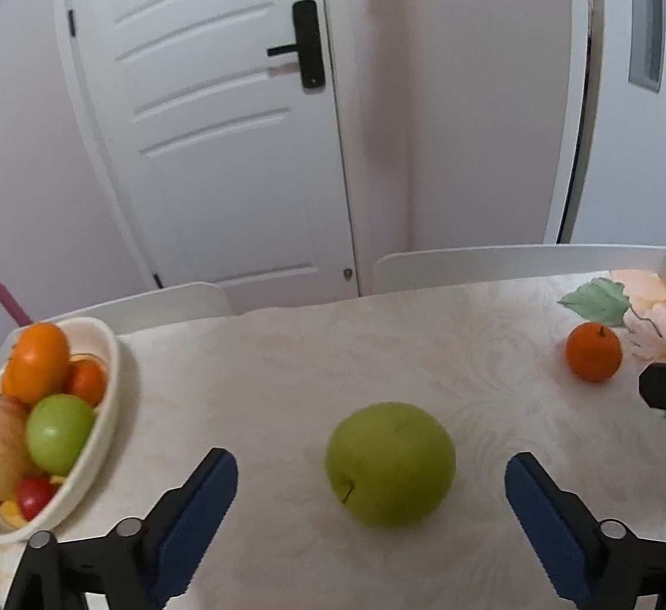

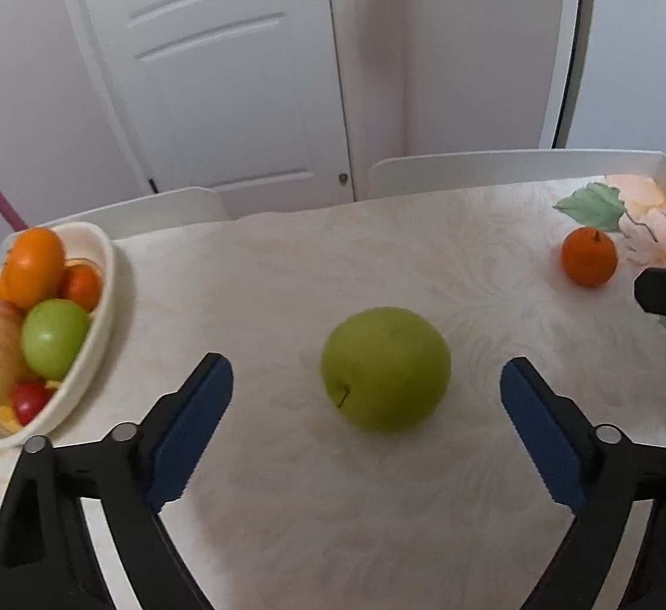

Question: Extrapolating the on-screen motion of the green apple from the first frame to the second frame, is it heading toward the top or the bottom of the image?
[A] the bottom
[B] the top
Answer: B

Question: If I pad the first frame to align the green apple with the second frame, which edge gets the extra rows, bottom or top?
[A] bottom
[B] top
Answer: A

